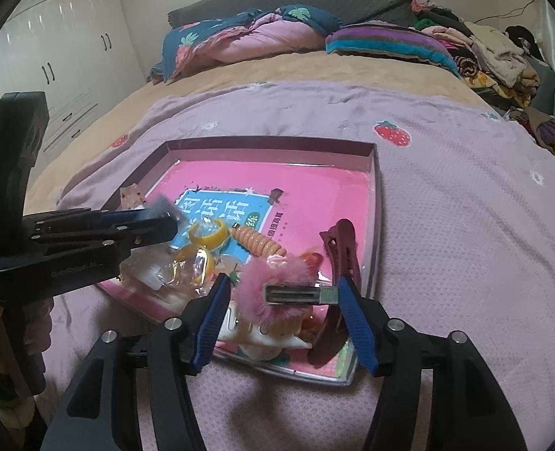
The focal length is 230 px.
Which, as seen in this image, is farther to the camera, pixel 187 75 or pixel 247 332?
pixel 187 75

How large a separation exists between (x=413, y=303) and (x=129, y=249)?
19.8cm

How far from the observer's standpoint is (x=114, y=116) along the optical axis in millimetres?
843

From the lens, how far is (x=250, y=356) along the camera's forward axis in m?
0.117

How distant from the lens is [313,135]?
0.991 feet

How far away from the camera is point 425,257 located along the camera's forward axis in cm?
16.1

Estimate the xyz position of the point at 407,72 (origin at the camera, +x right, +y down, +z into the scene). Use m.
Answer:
(0.433, -0.511, 0.552)

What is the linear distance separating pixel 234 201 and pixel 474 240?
249mm

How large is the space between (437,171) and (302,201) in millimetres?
170

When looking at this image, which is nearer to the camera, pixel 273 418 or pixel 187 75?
pixel 273 418

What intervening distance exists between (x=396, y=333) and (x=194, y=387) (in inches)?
5.67

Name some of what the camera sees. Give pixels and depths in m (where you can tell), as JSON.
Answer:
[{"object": "shallow pink-lined box", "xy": [271, 141], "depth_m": 0.264}, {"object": "purple strawberry blanket", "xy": [455, 201], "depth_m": 0.187}, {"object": "fluffy pink hair clip", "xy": [275, 291]}, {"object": "orange spiral hair tie", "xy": [258, 244]}, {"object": "maroon clip", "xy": [340, 253], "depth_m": 0.156}]

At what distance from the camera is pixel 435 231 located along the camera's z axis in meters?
0.173

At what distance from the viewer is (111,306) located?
7.04 inches

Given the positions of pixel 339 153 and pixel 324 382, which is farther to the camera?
pixel 339 153

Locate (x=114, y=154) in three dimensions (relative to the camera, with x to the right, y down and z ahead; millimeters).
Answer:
(-363, -155, 398)

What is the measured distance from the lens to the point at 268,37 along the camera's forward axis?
86.0 centimetres

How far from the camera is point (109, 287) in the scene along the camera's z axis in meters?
0.191
